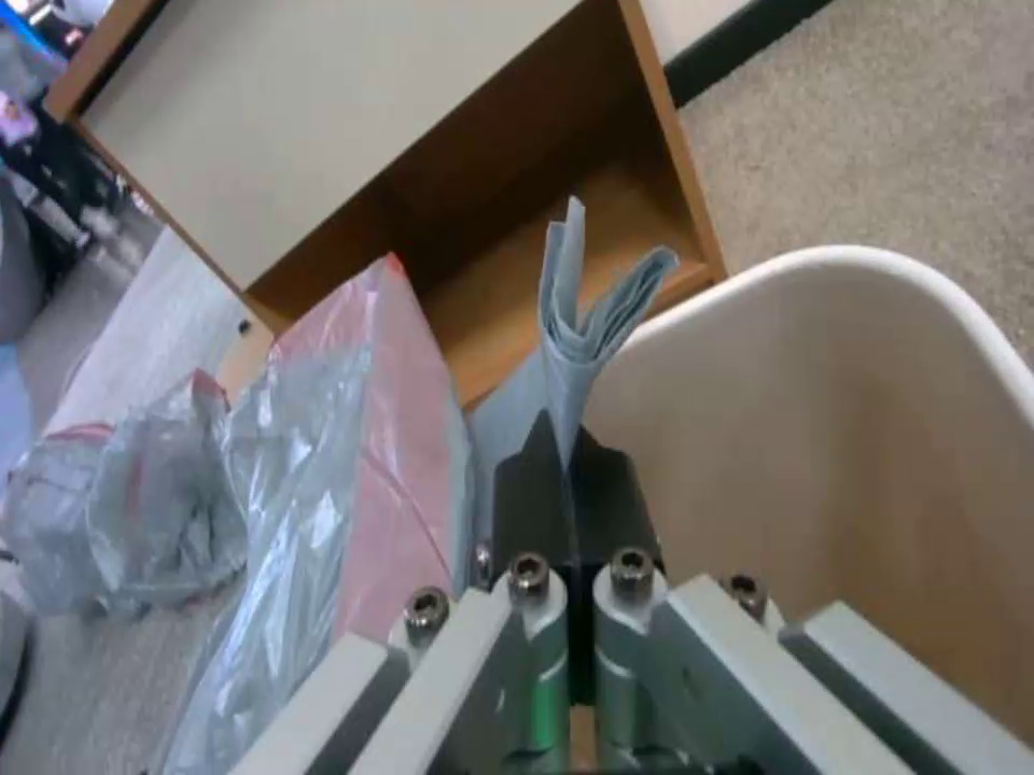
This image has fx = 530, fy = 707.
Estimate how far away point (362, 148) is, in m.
0.42
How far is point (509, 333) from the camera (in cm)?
60.4
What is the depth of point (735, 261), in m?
0.57
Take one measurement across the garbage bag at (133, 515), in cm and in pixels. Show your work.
True size ≈ 33.3 cm
Opposite edges: (94, 425), (172, 604)
Size in pixels = √((172 - 94)² + (604 - 425)²) = 195 px
